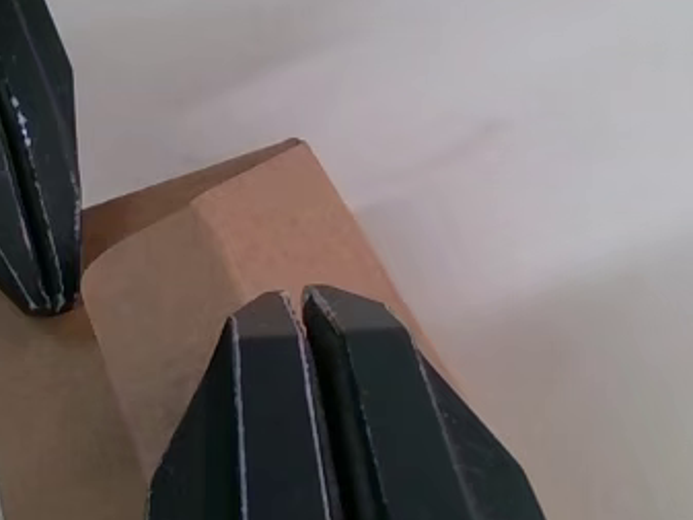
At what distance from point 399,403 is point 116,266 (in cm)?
5.9

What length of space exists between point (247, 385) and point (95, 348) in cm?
5.6

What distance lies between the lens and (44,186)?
12.0 cm

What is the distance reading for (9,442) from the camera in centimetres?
11.5

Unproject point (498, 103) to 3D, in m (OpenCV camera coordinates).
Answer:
(0.041, -0.043, 0.233)

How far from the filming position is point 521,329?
0.189 metres

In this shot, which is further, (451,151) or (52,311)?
(451,151)

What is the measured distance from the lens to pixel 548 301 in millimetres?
193

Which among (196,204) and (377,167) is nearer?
(196,204)

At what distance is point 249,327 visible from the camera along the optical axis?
0.091 metres

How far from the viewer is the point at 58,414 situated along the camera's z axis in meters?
0.116

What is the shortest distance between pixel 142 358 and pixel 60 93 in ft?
0.169

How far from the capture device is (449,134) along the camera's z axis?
0.227 meters

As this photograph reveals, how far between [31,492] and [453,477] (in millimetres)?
73

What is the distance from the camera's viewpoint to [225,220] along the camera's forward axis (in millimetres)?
114

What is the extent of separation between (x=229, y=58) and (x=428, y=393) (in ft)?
0.645

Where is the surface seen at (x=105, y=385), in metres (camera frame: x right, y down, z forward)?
(-0.036, 0.019, 0.117)

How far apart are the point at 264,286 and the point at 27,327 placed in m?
0.042

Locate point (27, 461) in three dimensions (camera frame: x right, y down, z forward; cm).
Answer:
(-4.7, 3.0, 11.3)

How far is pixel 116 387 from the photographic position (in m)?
0.107
